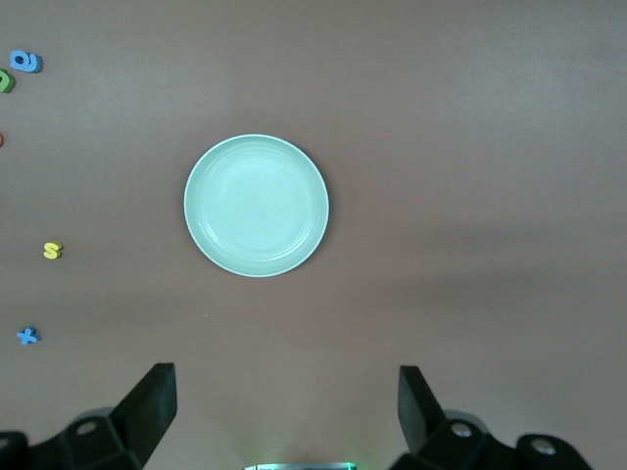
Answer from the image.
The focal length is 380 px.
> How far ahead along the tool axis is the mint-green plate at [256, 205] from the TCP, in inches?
15.3 inches
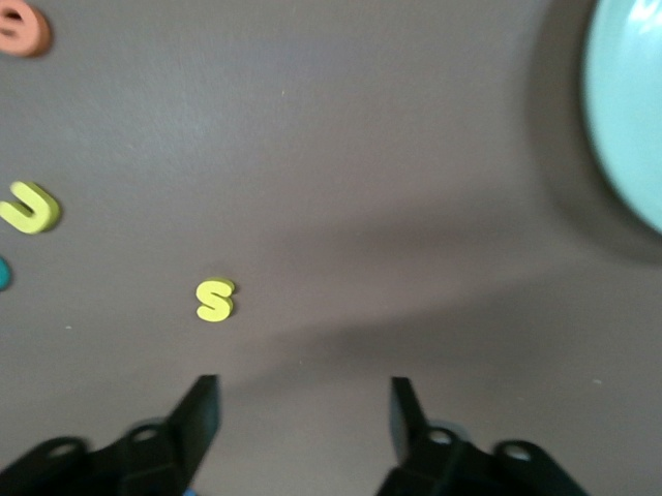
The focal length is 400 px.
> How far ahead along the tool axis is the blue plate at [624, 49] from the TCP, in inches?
2.1 inches
